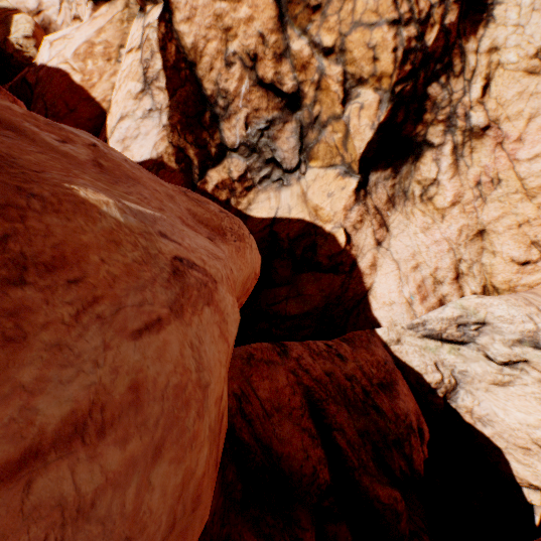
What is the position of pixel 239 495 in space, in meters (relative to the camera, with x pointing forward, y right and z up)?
(7.56, -0.76, -5.25)

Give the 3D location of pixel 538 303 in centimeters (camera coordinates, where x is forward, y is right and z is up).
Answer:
(1189, 930, -115)

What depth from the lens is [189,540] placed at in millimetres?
2223

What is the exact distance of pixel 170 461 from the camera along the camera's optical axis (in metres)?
2.15

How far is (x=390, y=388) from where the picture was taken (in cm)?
1005

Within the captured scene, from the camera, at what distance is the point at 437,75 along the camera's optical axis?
13341 mm

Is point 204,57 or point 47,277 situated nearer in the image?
point 47,277

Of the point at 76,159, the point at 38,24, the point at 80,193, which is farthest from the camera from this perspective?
the point at 38,24

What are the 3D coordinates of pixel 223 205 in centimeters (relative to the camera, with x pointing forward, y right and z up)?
(1648, -249, 339)

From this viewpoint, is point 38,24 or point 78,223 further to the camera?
point 38,24

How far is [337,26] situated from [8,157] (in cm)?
1430

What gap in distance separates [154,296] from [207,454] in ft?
4.37

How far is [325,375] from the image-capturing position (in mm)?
9945

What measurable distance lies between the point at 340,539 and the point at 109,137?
59.5 ft

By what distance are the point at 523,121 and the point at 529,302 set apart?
25.1ft

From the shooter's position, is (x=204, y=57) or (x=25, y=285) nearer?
(x=25, y=285)

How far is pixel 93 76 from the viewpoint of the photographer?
17.2 m

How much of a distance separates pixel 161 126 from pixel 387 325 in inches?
539

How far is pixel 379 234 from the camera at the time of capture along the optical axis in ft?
50.6

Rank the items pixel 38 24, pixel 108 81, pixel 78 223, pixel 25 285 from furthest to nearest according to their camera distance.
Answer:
1. pixel 38 24
2. pixel 108 81
3. pixel 78 223
4. pixel 25 285

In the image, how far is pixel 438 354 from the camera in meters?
12.6

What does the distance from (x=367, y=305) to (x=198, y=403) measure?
12.4 metres

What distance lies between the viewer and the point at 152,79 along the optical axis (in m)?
14.8
